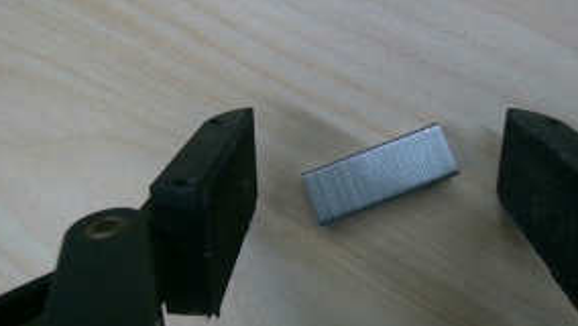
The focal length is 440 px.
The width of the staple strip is 0.5 inches.
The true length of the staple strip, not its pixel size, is 1.3 inches.
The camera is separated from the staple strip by 3.9 inches.
